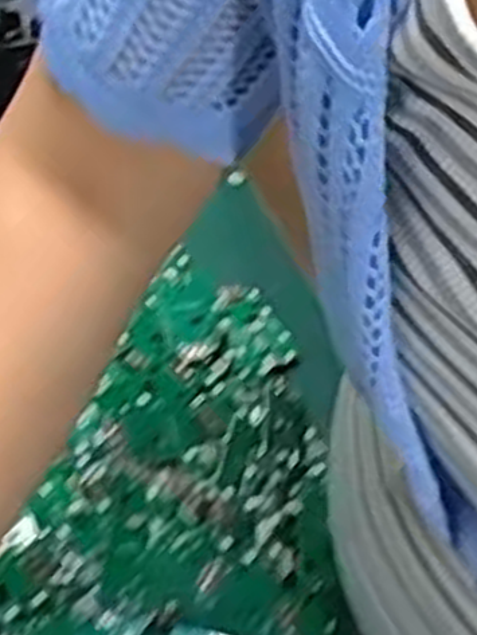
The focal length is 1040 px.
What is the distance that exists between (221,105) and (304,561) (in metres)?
0.290

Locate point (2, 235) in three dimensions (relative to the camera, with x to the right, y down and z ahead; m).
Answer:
(-0.078, -0.026, 0.336)

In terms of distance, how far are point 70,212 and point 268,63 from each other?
83 millimetres

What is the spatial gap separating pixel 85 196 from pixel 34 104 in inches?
1.48

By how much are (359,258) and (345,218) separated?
0.011 meters

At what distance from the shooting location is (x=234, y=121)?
322 millimetres

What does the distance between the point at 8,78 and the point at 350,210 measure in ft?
1.626

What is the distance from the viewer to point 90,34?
11.65 inches

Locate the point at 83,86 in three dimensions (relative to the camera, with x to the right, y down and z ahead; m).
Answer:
(-0.046, -0.069, 0.304)

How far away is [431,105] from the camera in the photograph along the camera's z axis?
9.42 inches

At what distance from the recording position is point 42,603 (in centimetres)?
52.3

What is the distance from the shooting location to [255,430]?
0.572 m

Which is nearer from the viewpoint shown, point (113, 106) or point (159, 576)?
point (113, 106)

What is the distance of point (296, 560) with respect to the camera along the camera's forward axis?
1.760ft

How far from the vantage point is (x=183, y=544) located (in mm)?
517

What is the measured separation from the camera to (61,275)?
344mm

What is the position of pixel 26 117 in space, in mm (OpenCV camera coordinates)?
(-72, -68, 346)

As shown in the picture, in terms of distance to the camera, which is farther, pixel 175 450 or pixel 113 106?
pixel 175 450

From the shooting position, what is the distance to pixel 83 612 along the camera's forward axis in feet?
1.728

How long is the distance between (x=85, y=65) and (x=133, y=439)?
286 mm
